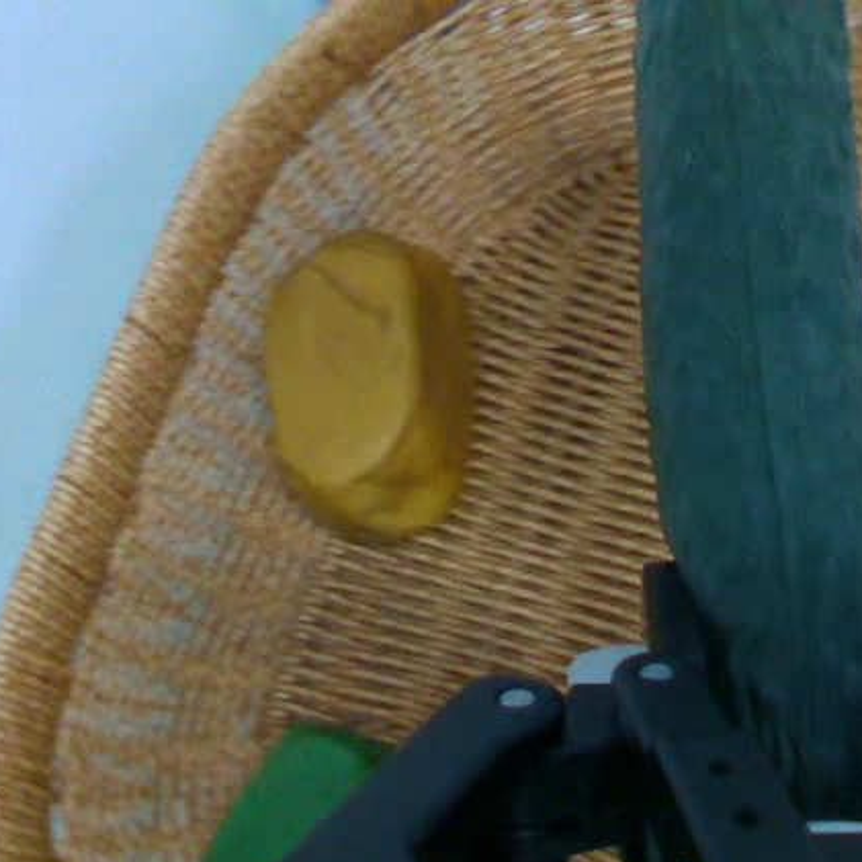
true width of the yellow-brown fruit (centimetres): 6
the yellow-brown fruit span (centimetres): 9
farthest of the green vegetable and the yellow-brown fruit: yellow-brown fruit
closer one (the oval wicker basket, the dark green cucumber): dark green cucumber
